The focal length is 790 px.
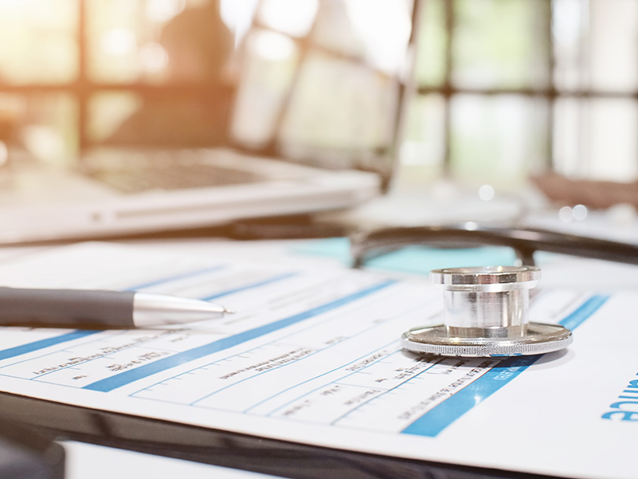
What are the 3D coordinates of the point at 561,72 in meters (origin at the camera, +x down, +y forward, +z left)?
(-1.20, 5.69, -1.74)

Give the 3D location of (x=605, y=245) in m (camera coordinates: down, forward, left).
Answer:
(0.00, 0.49, -0.18)

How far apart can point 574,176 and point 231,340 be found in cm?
85

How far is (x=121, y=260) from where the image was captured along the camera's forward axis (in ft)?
1.90

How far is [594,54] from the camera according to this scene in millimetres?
5876

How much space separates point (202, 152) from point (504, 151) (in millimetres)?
4343

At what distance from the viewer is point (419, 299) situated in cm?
43

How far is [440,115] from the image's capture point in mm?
5395

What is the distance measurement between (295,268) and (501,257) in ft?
0.54

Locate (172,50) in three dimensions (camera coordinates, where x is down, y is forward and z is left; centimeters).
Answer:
(-108, 452, 84)

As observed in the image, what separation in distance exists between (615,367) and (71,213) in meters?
0.51

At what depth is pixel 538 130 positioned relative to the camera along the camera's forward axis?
5625 mm

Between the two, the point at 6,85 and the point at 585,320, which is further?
the point at 6,85

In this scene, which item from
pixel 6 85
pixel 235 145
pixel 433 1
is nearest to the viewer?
pixel 235 145

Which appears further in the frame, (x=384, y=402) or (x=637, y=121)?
(x=637, y=121)

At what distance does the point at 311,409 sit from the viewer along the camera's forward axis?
0.80 feet

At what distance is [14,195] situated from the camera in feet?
2.65

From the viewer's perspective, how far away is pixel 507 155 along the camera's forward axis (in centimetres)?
567

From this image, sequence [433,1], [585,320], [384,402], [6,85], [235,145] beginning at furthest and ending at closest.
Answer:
[433,1] > [6,85] > [235,145] > [585,320] > [384,402]

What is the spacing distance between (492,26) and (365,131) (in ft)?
17.0

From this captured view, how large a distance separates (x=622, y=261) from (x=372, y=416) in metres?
0.31

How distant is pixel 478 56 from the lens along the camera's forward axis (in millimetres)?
5592

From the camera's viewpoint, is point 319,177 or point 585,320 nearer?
point 585,320
